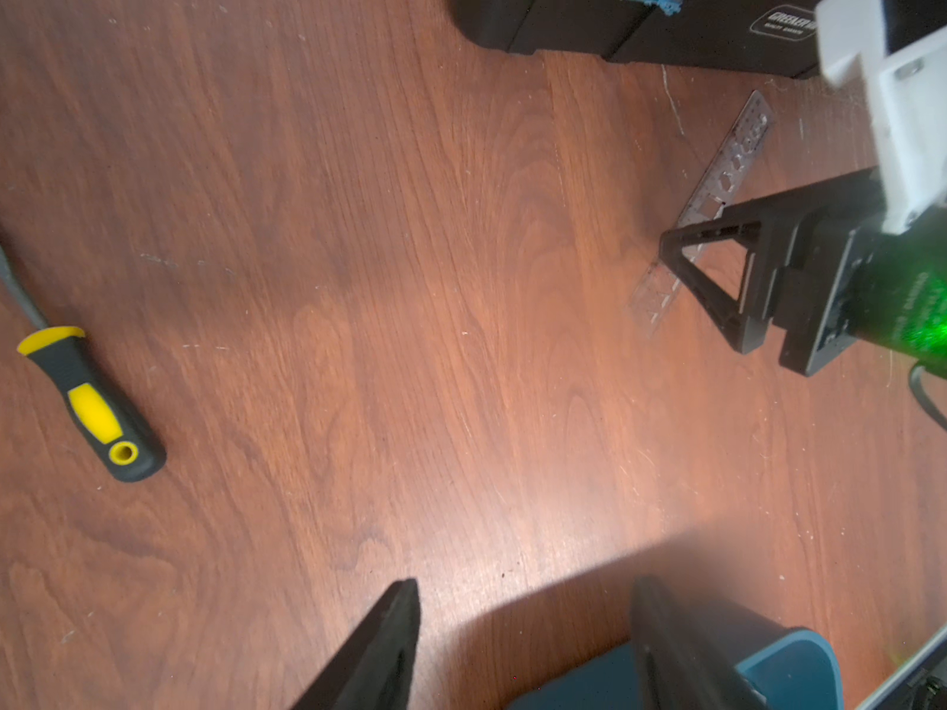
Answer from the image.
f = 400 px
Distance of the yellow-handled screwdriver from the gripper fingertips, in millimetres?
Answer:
182 millimeters
